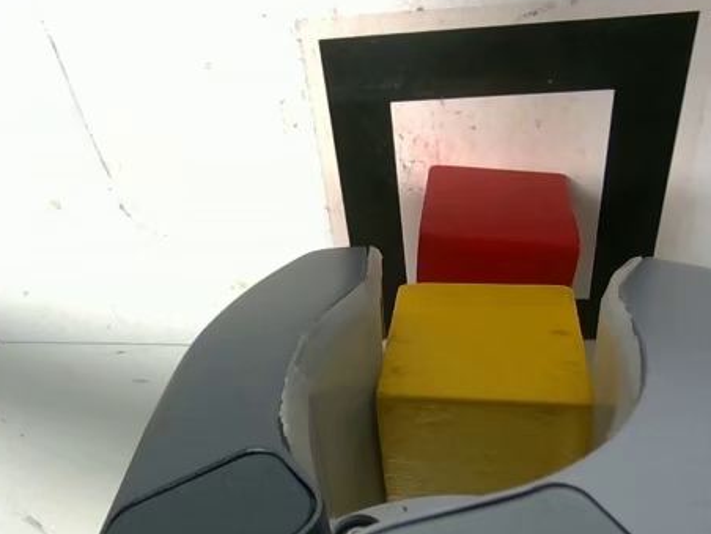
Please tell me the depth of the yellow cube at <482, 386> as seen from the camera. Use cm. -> 11.1
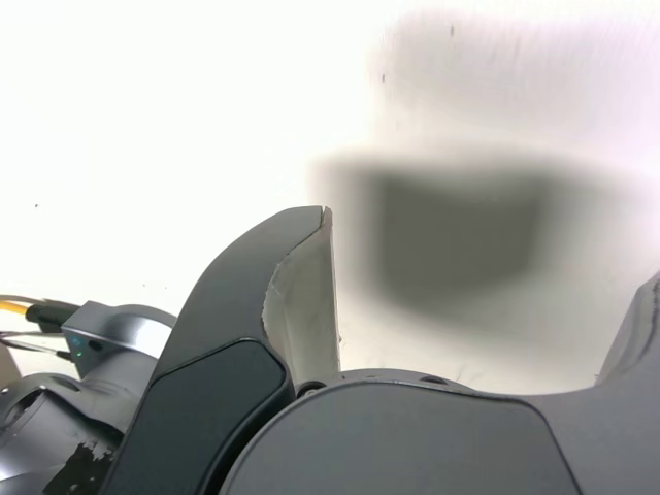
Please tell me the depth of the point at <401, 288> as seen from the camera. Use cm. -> 24.3
